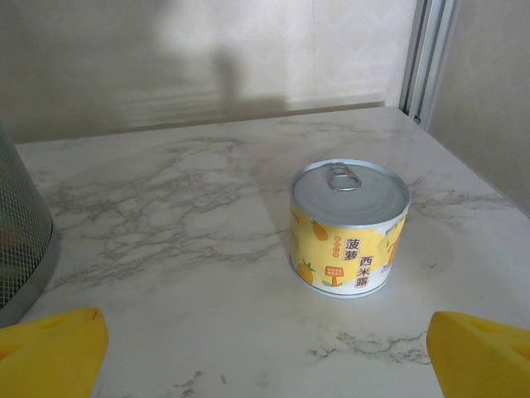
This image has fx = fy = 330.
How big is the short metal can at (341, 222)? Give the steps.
True span ≈ 9.6 cm
Endpoints: (322, 292), (360, 160)
Apparent span = √((360 - 322)² + (292 - 160)²) = 137 px
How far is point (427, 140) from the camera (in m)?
0.383
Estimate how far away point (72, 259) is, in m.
0.258
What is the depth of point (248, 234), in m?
0.271
